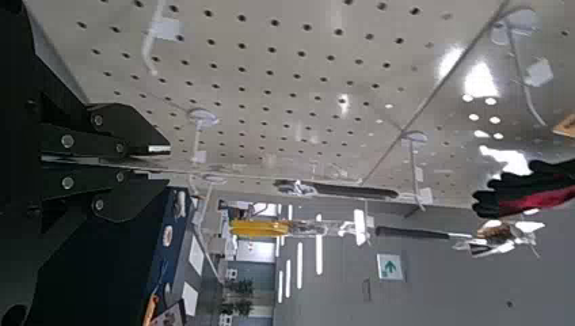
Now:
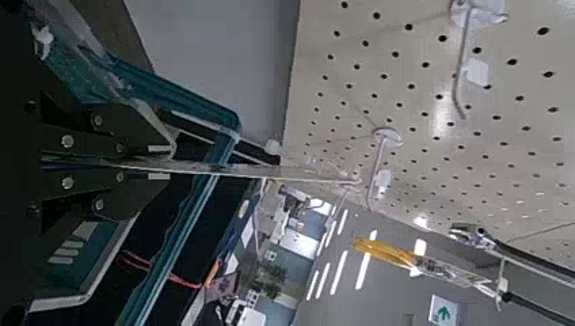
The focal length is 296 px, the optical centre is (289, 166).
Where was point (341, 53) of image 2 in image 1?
[102, 45]
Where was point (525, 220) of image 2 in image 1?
[359, 159]
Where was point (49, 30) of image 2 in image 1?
out of view
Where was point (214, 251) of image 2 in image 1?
[146, 289]
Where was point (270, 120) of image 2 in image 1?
hidden
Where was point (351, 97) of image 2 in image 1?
[145, 87]
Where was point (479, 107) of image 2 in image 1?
[250, 67]
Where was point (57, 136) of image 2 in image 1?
on the gripper
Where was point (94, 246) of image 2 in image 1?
out of view
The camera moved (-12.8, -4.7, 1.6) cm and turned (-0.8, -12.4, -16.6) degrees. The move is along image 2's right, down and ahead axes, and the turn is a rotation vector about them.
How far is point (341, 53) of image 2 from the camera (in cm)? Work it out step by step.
In image 1: (102, 45)
Lens distortion: small
With the camera's turn undone = (102, 45) rotated by (0.8, 12.4, 16.6) degrees = (218, 16)
Parallax in x = 218 − 341 = -123 px
Pixels from centre = 218 − 289 = -71 px
Depth = (focal length × move right − pixels from centre × move ahead) / parallax = (296 × (-12.8) − (-71) × 1.6) / (-123) = (-3788.8 − (-113.6)) / (-123) = -3675.2 / (-123) = 29.9 cm
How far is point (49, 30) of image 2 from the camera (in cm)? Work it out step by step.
In image 1: out of view, so can't triangulate
Depth ≈ 20.1 cm
